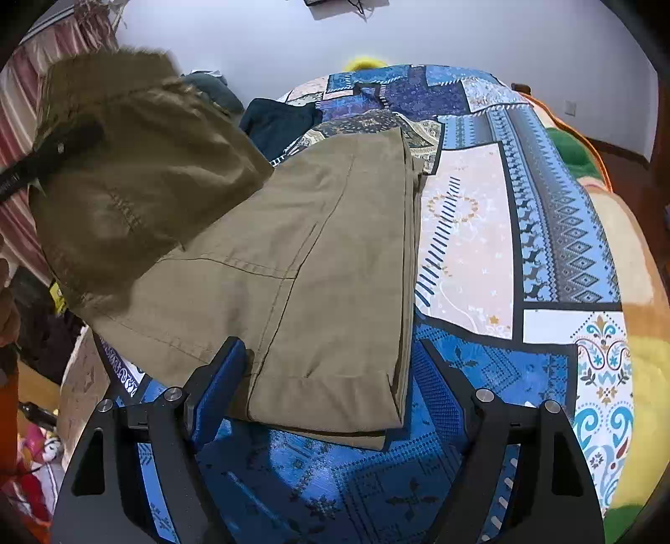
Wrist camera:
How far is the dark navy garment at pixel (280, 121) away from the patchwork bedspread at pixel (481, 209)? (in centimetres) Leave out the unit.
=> 46
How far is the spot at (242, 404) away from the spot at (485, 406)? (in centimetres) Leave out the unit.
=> 9
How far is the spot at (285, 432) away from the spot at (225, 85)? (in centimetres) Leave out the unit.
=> 190
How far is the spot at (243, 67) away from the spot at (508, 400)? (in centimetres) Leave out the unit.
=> 188
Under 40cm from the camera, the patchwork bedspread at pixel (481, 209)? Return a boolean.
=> True
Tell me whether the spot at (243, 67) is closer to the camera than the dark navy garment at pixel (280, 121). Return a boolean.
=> False
